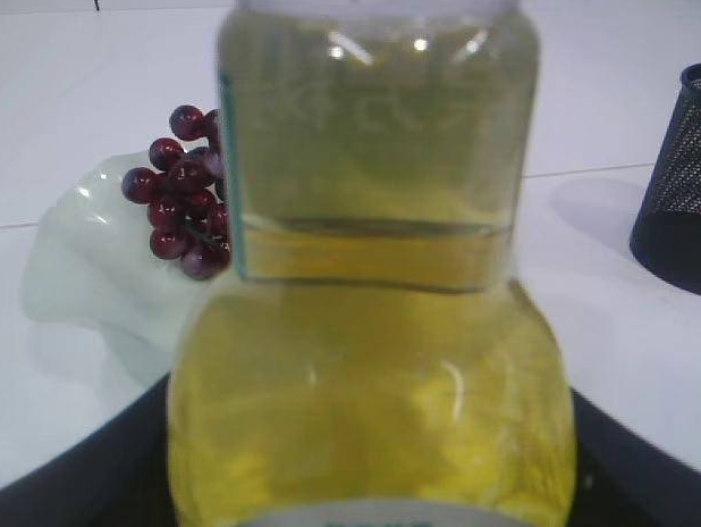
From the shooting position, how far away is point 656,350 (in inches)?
10.79

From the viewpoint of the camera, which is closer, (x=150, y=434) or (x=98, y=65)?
(x=150, y=434)

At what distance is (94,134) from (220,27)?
1.145 ft

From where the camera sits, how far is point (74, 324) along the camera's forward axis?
0.283 meters

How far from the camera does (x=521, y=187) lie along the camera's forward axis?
15.56 inches

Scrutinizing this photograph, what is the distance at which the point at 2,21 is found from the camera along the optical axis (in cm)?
75.8

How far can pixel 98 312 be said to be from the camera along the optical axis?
235 millimetres

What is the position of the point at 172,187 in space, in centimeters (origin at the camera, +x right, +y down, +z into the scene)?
(-9.1, -3.9, 28.6)

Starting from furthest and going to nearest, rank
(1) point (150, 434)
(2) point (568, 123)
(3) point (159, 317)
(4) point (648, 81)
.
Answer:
(4) point (648, 81) > (2) point (568, 123) > (3) point (159, 317) > (1) point (150, 434)

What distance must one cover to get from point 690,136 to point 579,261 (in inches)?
3.44

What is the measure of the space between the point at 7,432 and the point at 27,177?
0.236 m

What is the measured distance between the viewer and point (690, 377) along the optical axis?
26.0 cm

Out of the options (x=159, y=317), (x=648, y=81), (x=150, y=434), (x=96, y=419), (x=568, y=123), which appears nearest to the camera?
(x=150, y=434)

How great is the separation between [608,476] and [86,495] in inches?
2.61

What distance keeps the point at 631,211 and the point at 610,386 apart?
169 millimetres

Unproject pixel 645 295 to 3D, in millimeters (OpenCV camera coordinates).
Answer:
(160, 17, 307)

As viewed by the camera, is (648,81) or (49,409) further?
(648,81)

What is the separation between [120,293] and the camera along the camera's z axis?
264mm

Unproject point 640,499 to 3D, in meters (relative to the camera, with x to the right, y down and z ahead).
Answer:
(0.035, 0.029, 0.070)

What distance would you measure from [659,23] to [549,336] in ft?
2.341

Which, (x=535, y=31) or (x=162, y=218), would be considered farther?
(x=535, y=31)

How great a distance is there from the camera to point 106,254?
27.6 centimetres

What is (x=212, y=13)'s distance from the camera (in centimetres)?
80.6
